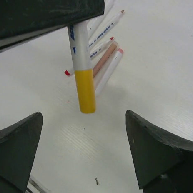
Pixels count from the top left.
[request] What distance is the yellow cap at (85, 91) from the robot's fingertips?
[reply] About 4.4 centimeters straight-line.
